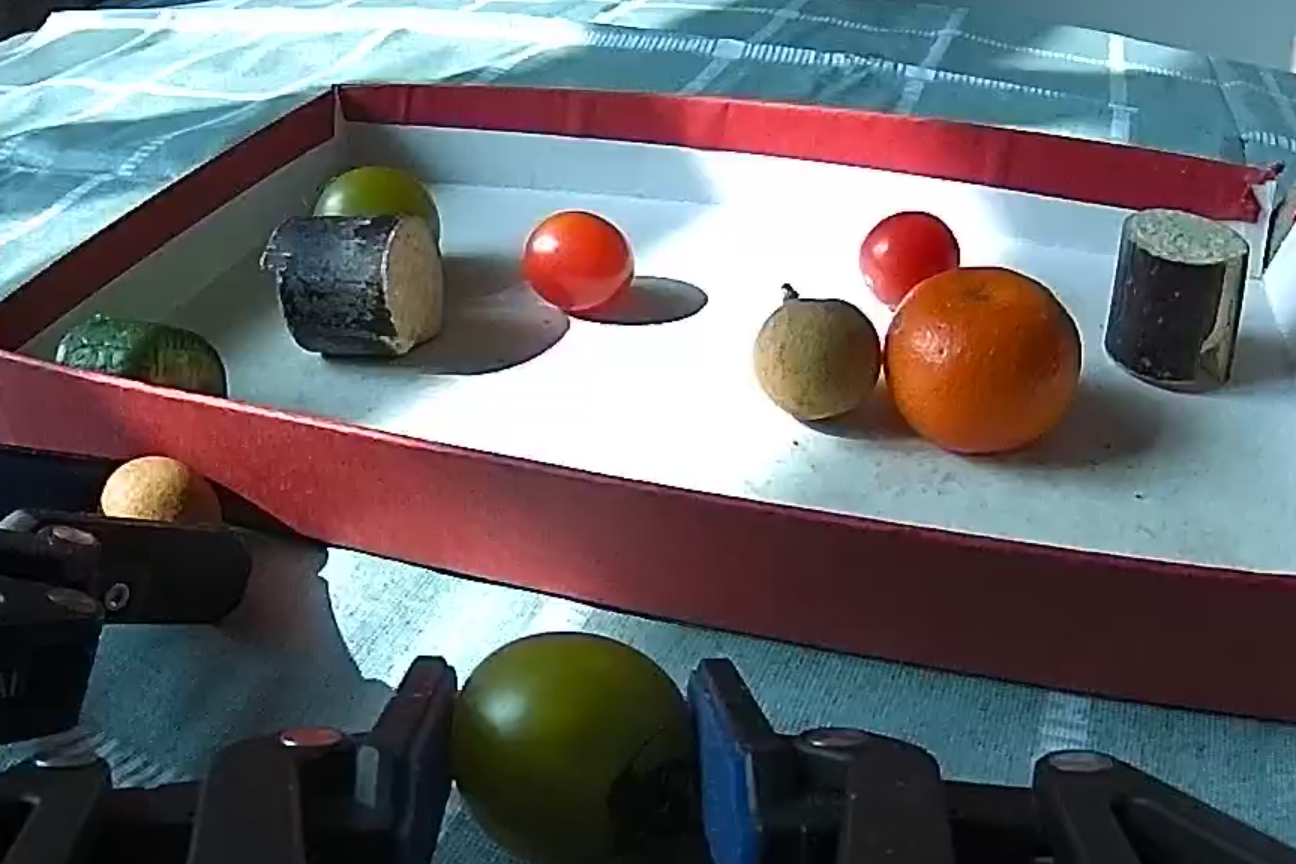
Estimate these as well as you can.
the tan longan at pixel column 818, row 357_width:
29 millimetres
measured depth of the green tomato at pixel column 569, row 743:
126 millimetres
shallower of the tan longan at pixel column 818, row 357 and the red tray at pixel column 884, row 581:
the red tray
